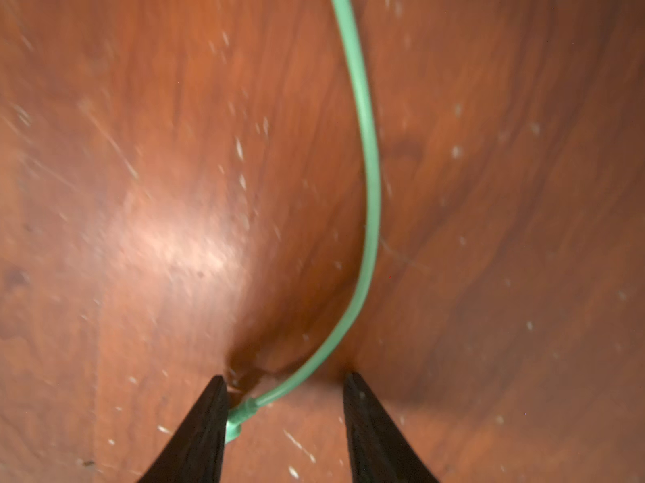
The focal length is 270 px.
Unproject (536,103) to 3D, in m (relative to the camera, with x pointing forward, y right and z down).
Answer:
(0.070, 0.049, -0.030)

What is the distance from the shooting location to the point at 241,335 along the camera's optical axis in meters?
0.09

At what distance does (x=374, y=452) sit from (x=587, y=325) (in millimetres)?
71

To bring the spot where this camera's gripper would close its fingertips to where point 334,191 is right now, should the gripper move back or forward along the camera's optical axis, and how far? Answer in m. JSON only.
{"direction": "back", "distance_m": 0.019}

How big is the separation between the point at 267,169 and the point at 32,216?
78mm

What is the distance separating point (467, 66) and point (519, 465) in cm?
12.7

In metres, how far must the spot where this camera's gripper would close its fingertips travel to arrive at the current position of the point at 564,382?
0.09

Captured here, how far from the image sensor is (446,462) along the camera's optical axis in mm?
111

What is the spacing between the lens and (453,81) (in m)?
0.07

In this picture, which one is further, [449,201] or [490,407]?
[490,407]

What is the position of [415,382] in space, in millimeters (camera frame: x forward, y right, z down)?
(98, 30, 45)

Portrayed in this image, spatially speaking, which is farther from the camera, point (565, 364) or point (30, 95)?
point (565, 364)

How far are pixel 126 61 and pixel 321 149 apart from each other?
54mm

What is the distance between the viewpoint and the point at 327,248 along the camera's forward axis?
0.08 m

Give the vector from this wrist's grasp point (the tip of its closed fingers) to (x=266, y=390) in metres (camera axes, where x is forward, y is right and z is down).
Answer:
(0.005, -0.006, 0.003)

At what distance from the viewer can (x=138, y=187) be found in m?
0.07

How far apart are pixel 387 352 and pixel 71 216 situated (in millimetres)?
109

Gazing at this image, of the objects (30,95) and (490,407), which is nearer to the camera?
(30,95)

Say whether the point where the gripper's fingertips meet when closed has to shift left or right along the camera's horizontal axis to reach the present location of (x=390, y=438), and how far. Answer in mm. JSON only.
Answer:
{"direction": "right", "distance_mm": 31}

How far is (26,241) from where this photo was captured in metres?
0.08

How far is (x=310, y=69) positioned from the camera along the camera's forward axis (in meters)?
0.07

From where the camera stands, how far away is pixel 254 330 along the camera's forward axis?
9.0cm

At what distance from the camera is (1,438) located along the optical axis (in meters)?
0.11

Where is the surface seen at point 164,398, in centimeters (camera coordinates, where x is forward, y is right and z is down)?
(10.1, -6.2, 5.8)
